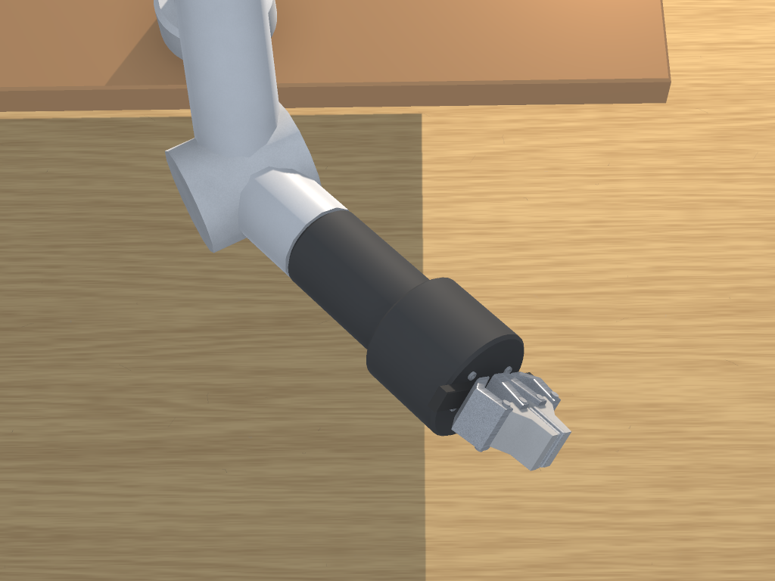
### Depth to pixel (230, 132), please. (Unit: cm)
The camera is 80.9 cm from pixel (230, 132).

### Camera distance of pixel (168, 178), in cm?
It's roughly 181.2 cm from the lens.

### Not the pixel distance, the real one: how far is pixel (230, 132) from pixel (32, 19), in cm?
Approximately 33.2 cm.

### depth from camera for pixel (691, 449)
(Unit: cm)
Around 162.4 cm.

